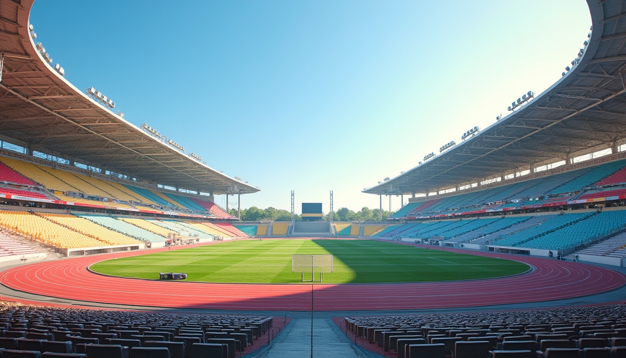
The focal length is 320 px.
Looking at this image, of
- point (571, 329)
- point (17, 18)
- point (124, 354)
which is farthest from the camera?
point (17, 18)

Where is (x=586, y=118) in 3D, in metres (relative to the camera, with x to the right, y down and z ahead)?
(29.11, -6.48, 34.00)

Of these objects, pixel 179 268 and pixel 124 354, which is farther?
pixel 179 268

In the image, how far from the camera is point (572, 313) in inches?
444

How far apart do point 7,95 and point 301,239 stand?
59.2 m

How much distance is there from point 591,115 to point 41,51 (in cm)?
4924

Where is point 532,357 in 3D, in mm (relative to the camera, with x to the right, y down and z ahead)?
(3048, 2478, 4438)

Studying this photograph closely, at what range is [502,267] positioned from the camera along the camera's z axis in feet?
91.0

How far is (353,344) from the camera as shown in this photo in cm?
904

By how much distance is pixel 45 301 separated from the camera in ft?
54.4

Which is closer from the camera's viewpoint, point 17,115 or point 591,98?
point 591,98

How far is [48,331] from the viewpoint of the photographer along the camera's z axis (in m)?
6.57

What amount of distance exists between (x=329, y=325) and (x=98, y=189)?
53.6m

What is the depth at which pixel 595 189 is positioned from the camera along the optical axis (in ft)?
125

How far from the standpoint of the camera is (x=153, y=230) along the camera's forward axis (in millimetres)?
54562

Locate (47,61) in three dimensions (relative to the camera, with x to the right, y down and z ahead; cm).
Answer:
(-1936, -857, 2325)

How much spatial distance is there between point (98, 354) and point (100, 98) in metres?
37.4

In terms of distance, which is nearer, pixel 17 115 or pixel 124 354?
pixel 124 354

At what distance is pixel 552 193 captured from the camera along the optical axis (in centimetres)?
4484

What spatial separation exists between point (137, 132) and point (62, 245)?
15.2 metres

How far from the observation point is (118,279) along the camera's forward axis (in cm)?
2208

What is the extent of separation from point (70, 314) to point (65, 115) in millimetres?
30927

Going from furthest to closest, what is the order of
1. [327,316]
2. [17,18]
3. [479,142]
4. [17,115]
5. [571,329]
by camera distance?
[479,142], [17,115], [17,18], [327,316], [571,329]
